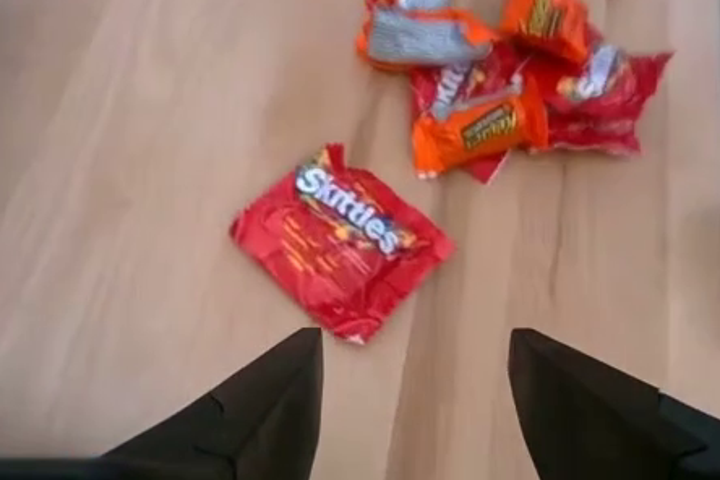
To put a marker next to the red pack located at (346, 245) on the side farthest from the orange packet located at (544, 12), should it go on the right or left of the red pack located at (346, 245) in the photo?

Left.

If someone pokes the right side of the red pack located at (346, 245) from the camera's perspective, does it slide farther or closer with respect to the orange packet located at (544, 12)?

Farther.

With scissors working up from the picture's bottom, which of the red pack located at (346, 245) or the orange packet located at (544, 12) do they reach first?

The red pack.

